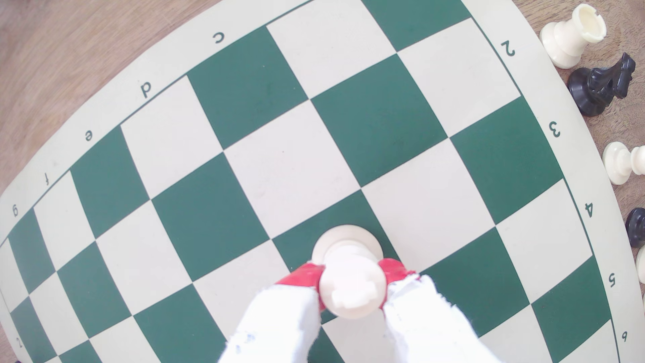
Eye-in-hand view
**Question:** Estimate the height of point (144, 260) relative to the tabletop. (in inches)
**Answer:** 0.0 inches

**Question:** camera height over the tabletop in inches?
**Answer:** 5.9 inches

